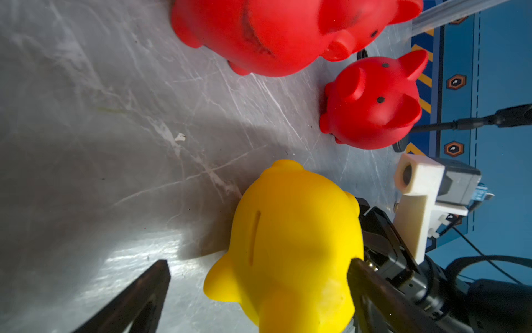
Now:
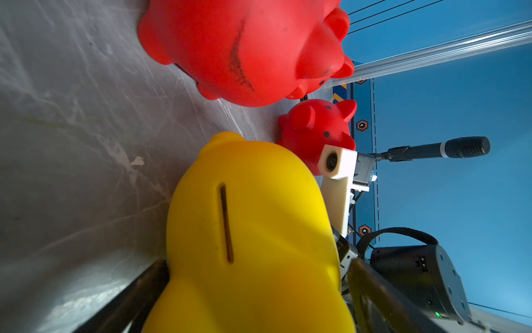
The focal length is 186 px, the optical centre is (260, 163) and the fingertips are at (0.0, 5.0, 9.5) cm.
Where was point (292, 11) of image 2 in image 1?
out of view
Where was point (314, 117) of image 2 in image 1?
[364, 81]
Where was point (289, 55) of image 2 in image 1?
[307, 7]
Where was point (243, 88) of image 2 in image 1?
[263, 56]
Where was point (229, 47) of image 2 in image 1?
[239, 16]
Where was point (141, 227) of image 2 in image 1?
[186, 191]
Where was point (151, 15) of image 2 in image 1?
[178, 4]
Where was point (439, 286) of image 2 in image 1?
out of view
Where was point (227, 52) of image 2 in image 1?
[238, 21]
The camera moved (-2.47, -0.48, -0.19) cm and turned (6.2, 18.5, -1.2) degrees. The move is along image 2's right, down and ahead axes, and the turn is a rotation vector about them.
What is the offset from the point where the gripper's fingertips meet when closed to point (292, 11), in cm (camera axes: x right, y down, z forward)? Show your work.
In image 1: out of view, so can't triangulate
Depth by eye ≈ 9.6 cm
Right of the camera ≈ 1.7 cm
Down from the camera ≈ -7.3 cm
From the fingertips = (right, down, depth) - fingertips = (1.7, -7.3, 9.6) - (0.0, 5.0, 9.5) = (1.7, -12.3, 0.1) cm
Would closing now pinch that exact spot? no
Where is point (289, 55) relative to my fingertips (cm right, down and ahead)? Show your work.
In image 1: (307, 7)
Lens distortion: small
Without the rotation = (307, 7) rotated by (-6.2, -18.5, 1.2) degrees = (247, 43)
Disparity in x = 247 - 289 = -42 px
Pixels from centre = 247 - 260 = -13 px
Depth = (focal length * move right - pixels from centre * move ahead) / disparity = (186 * (-2.47) - (-13) * (-0.19)) / (-42) = (-459.42 - 2.47) / (-42) = -461.89 / (-42) = 11.0 cm
Right of the camera ≈ 1.7 cm
Down from the camera ≈ -6.0 cm
From the fingertips = (right, down, depth) - fingertips = (1.7, -6.0, 11.0) - (0.0, 5.0, 9.5) = (1.7, -11.0, 1.5) cm
Would closing now pinch that exact spot? no
